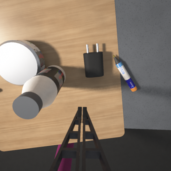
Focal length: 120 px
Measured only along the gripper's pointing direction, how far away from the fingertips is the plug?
3.2 inches.

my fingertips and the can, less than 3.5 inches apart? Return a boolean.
False

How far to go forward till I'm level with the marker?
Roughly 3.6 inches.

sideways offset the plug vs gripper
0.8 inches right or so.

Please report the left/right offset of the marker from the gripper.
3.4 inches right.

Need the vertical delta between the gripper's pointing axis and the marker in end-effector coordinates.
0.9 inches up.

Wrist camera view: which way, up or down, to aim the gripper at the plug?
Camera frame says up.

